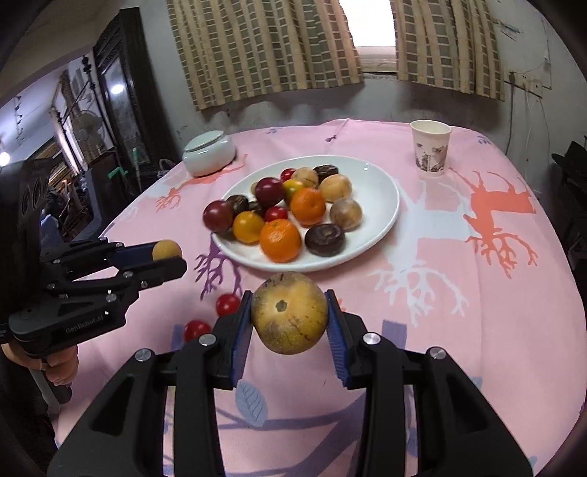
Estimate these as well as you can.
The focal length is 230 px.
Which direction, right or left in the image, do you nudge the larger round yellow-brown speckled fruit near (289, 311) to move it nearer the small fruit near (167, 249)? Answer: left
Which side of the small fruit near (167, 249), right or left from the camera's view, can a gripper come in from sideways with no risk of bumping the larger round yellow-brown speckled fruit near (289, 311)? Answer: left
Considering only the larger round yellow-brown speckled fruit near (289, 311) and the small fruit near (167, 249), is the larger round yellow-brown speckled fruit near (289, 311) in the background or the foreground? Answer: the foreground
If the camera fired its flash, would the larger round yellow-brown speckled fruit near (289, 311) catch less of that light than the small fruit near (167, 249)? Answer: no
